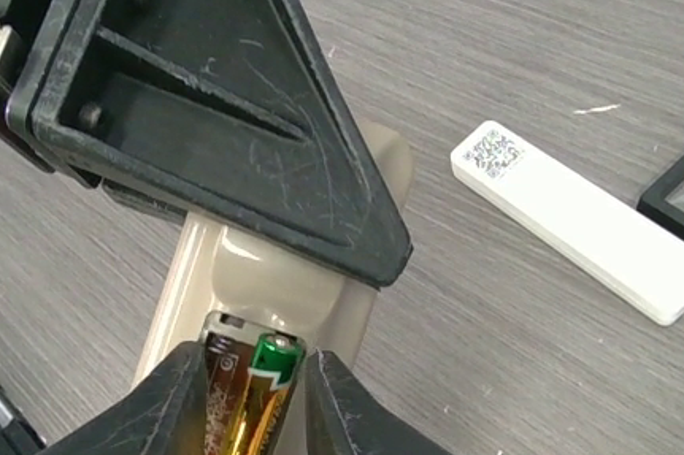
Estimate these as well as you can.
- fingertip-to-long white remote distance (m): 0.271
